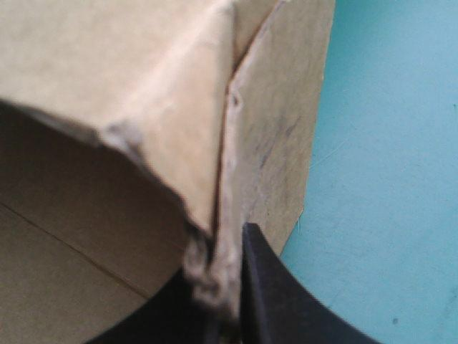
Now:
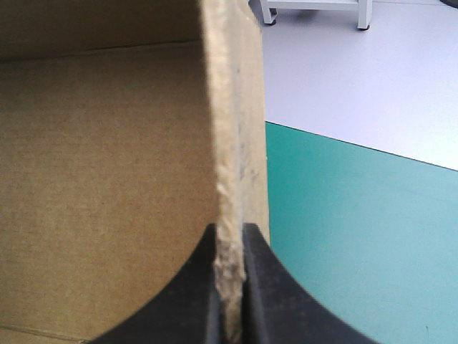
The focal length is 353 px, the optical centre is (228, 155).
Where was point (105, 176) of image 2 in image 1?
out of view
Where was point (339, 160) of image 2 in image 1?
out of view
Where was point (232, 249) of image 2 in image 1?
moved
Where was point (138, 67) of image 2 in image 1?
out of view
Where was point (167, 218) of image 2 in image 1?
out of view
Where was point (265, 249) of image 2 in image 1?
on the gripper
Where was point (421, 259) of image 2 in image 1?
[444, 37]
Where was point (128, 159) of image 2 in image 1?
out of view
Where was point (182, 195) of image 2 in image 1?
out of view
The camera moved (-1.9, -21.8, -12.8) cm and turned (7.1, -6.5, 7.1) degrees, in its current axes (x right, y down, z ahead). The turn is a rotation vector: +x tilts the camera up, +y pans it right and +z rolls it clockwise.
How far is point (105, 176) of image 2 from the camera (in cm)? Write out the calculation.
Match in image 1: out of view, so can't triangulate
Depth by eye: about 22.7 cm
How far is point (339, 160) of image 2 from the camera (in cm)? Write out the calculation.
Match in image 1: out of view, so can't triangulate
Depth by eye: about 55.1 cm
